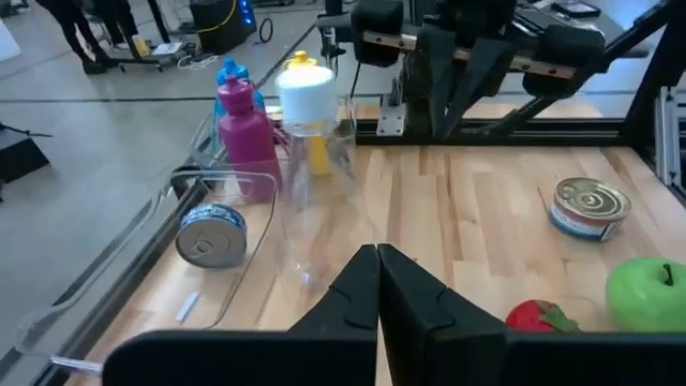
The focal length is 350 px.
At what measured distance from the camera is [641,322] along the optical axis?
1.031 feet

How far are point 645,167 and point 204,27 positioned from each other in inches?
178.80

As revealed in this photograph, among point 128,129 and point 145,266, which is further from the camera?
point 128,129

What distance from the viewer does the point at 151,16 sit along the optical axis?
4478 mm

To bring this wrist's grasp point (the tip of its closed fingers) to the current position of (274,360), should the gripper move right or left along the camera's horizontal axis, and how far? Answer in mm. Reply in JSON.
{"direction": "left", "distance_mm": 17}

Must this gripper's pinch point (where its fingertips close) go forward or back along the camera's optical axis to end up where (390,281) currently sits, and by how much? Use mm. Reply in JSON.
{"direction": "back", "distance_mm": 26}

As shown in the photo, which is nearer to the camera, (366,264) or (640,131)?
(366,264)

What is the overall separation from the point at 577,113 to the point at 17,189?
10.182 feet

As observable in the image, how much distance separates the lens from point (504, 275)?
0.417m

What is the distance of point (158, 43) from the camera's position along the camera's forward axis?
13.834 feet

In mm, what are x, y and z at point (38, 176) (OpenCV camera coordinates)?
(-2157, -139, 2405)

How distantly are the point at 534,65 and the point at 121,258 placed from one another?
532 millimetres

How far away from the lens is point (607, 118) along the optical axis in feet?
2.080

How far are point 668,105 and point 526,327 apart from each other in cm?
47.7

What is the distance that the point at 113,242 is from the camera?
71.24 inches

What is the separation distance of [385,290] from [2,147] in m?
3.253

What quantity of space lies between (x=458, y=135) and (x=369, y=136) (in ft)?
0.542

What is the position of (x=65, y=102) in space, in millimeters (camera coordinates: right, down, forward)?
(-2806, -940, 3441)

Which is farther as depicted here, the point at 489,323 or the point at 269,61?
the point at 269,61

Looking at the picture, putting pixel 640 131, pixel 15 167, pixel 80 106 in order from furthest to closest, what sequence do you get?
pixel 80 106 > pixel 15 167 > pixel 640 131

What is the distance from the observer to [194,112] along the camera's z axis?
118.03 inches

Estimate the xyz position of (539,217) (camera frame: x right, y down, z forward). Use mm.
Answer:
(273, 30, 487)

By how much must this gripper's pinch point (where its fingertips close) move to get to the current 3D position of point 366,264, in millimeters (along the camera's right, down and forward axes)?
(-5, -2, -21)

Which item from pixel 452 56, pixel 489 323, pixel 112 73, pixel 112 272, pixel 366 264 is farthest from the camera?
pixel 112 73

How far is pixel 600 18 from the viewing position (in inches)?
37.36

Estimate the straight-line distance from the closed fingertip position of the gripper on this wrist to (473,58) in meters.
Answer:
0.208

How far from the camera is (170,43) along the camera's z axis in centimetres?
417.4
